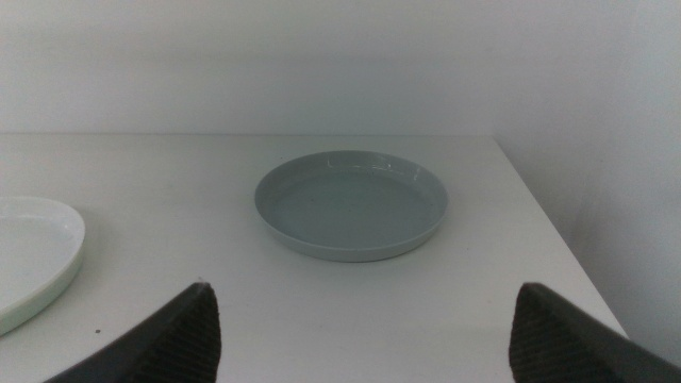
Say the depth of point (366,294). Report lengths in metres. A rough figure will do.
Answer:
0.38 metres
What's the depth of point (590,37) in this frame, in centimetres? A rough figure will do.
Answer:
59 centimetres
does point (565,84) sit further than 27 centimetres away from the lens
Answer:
yes
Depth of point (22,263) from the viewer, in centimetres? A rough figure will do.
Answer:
39 centimetres
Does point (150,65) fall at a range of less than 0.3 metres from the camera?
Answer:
no
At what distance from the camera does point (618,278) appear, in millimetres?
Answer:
582 millimetres
